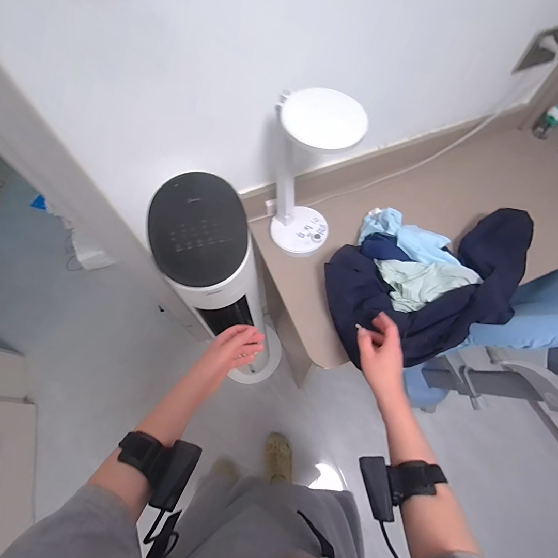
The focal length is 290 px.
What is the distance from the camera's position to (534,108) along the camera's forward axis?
848 millimetres

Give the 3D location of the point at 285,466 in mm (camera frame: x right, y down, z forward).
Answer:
(26, 754, 1157)

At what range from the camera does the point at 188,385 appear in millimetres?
416

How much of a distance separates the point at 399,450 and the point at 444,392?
107.5cm

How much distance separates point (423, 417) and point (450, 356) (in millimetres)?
421

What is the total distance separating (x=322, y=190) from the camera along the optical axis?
2.802 ft

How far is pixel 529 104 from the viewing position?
84.3 cm

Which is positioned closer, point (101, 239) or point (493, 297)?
point (493, 297)

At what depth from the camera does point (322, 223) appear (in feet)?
2.446

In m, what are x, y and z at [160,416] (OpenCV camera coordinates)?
(-0.159, 0.184, 0.384)

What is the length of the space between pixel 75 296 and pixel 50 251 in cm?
27.0

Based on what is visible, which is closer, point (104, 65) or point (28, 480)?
point (104, 65)

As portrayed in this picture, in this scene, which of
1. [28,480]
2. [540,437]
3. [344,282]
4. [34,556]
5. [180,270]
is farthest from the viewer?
[540,437]

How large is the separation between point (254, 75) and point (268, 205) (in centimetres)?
36.5

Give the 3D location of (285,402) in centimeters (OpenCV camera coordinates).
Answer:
(3.3, 57.7, 133.9)

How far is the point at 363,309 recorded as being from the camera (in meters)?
0.587

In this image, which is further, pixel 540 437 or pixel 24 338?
pixel 24 338

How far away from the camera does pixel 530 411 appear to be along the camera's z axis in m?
1.281

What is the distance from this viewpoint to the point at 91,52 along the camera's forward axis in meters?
0.520

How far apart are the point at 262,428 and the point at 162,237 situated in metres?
1.105

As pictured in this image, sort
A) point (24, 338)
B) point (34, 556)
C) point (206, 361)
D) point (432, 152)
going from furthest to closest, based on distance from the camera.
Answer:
point (24, 338), point (432, 152), point (206, 361), point (34, 556)

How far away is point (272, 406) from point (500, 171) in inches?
51.61

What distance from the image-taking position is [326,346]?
2.105ft
